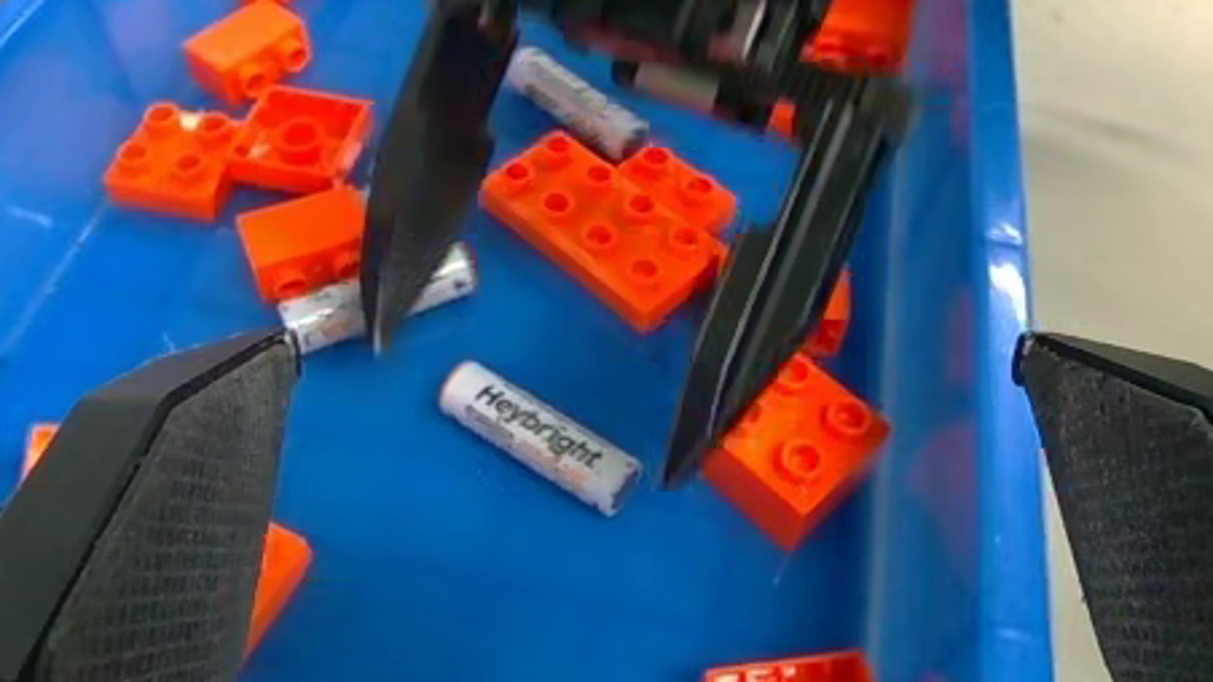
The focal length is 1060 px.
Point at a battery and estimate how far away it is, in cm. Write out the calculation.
Position in the image: (572, 457)
Endpoints: (450, 379), (626, 492)
Size in pixels = √((626 − 450)² + (492 − 379)²) = 209 px
Physical size ≈ 4.6 cm
Distance from the camera = focal length × physical size / size in pixels = 1060 × 4.6 / 209 = 23.3 cm
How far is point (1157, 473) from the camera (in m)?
0.08
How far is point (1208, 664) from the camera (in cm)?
7.1
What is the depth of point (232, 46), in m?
0.29
